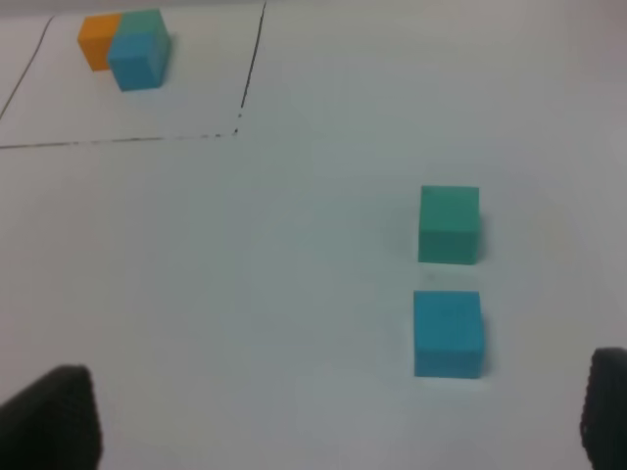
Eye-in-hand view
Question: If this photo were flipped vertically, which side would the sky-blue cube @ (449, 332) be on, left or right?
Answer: Right.

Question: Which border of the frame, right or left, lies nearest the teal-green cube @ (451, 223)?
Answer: Right.

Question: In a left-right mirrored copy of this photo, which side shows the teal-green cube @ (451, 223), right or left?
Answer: Left.

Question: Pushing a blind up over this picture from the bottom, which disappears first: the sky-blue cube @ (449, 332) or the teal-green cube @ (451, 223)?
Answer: The sky-blue cube.

